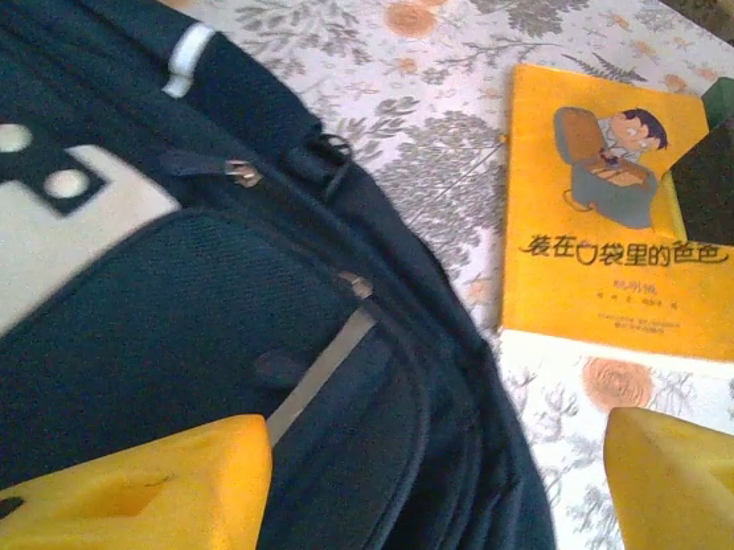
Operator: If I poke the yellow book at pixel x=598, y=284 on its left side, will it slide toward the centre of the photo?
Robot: No
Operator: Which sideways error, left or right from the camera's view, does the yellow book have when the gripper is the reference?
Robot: Right
